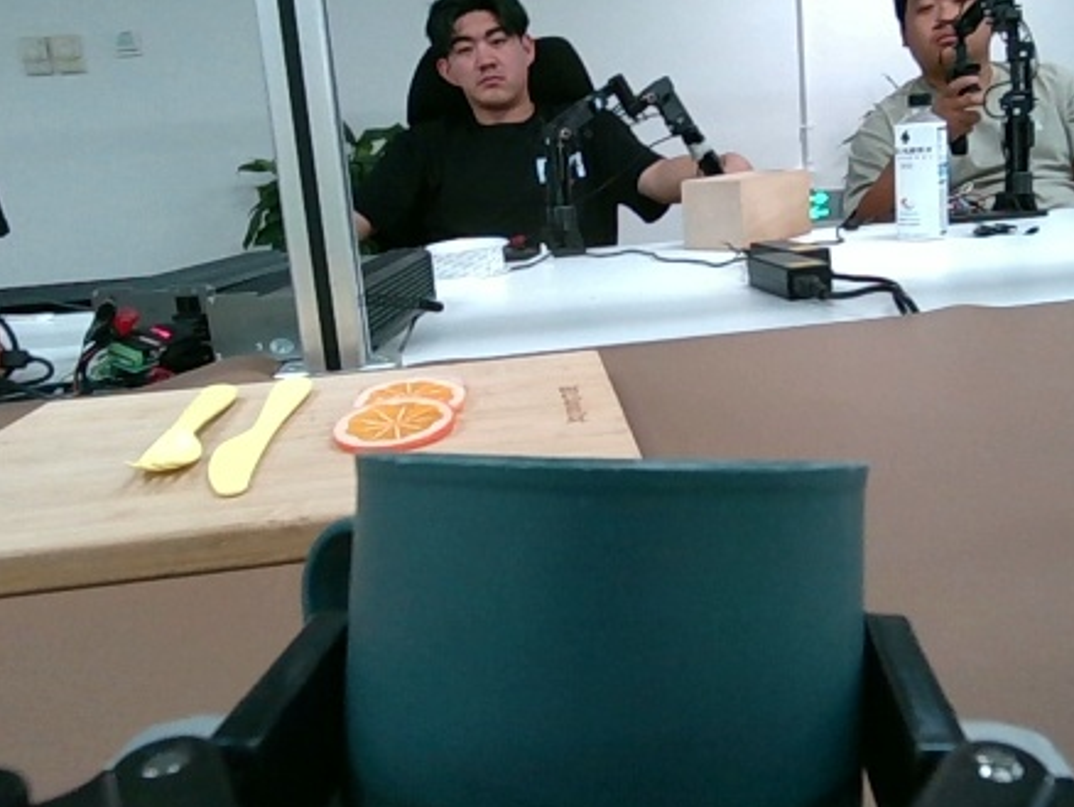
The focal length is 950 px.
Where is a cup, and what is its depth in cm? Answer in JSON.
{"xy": [604, 656], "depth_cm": 10.4}
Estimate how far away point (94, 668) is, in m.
0.290
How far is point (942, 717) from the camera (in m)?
0.121
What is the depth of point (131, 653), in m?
0.297
